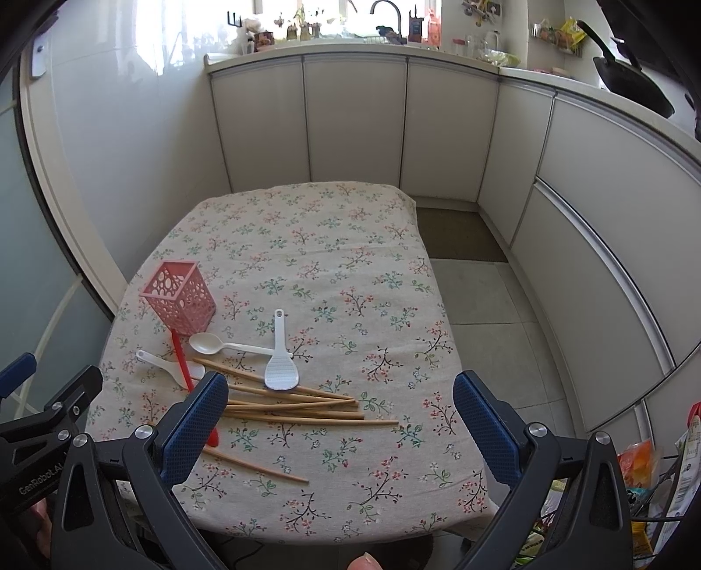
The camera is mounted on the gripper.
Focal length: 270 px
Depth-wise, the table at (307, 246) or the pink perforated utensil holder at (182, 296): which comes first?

pink perforated utensil holder

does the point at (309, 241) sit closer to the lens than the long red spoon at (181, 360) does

No

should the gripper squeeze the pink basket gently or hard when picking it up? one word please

gently

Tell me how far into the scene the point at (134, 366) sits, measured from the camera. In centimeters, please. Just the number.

33.6

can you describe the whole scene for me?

this is a kitchen with pale cabinets running around the back and right side, and a table with a floral cloth in the middle. some utensils and wooden sticks are lying on the table near a small openwork container. two dark gripper arms with blue pads reach in from the bottom.

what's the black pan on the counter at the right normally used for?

it's normally used for frying or cooking food on a stove.

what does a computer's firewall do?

it filters network traffic to help block unwanted or unsafe connections.

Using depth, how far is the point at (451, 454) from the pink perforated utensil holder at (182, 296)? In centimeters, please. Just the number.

40.2

